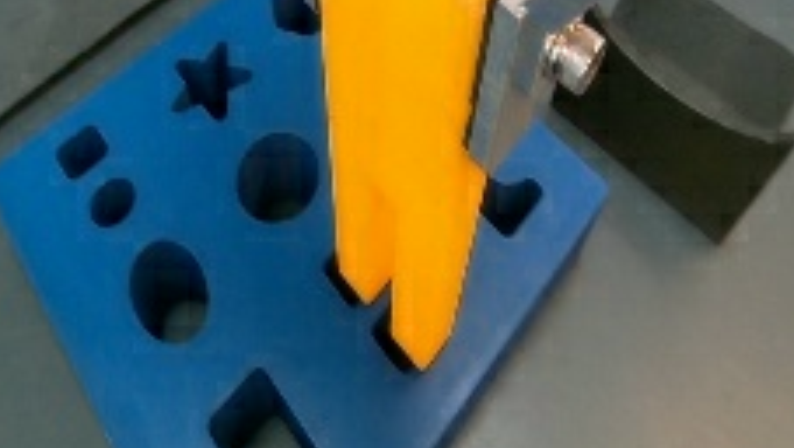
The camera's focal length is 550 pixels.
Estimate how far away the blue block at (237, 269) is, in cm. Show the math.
True size ≈ 23.5 cm
Edge pixels: (46, 131), (452, 424)
Size in pixels = √((452 − 46)² + (424 − 131)²) = 501 px
Distance = focal length × true size / size in pixels = 550 × 23.5 / 501 = 25.8 cm
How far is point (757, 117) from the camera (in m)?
0.35
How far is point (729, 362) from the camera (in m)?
0.28
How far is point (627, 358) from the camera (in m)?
0.29
